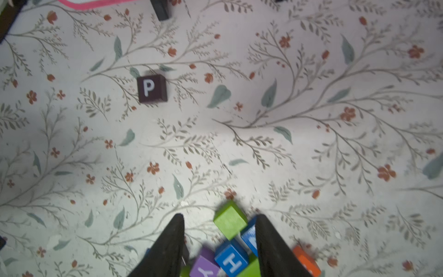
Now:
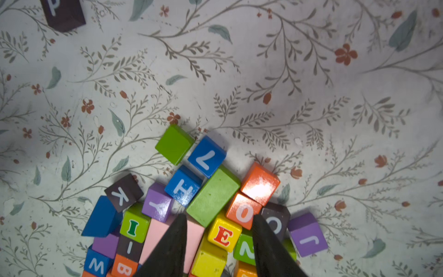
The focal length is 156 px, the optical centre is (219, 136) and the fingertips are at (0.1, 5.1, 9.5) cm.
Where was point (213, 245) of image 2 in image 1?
out of view
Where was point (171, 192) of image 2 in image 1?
[220, 263]
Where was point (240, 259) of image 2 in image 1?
out of view
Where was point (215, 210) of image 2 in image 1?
out of view
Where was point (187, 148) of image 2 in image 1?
[242, 226]
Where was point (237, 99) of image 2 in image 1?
[290, 189]
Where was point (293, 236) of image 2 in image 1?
out of view
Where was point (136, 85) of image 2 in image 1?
[202, 160]
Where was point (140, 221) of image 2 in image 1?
out of view
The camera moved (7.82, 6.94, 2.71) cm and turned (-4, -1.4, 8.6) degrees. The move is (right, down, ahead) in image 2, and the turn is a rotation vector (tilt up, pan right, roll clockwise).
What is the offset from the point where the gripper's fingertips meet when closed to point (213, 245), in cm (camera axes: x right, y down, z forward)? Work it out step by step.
In image 1: out of view, so can't triangulate
Depth by eye ≈ 16.6 cm
Right of the camera ≈ -0.7 cm
Down from the camera ≈ 10.9 cm
From the fingertips = (right, down, depth) − fingertips = (-0.7, 10.9, 16.6) − (0.1, 5.1, 9.5) = (-0.8, 5.8, 7.1) cm
Between the fingers? no
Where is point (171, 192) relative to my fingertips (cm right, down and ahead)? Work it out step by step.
In image 1: (220, 263)
Lens distortion: small
With the camera's turn undone = (220, 263) rotated by (4, 1.4, -8.6) degrees = (241, 244)
Shift in x = 241 − 171 = 70 px
Pixels from centre = 241 − 219 = 22 px
Depth = (focal length × move right − pixels from centre × move ahead) / shift = (156 × 7.82 − 22 × 2.71) / 70 = (1219.92 − 59.62) / 70 = 1160.3 / 70 = 16.6 cm
Right of the camera ≈ -5.2 cm
Down from the camera ≈ 5.6 cm
From the fingertips = (right, down, depth) − fingertips = (-5.2, 5.6, 16.6) − (0.1, 5.1, 9.5) = (-5.3, 0.5, 7.1) cm
Between the fingers? no
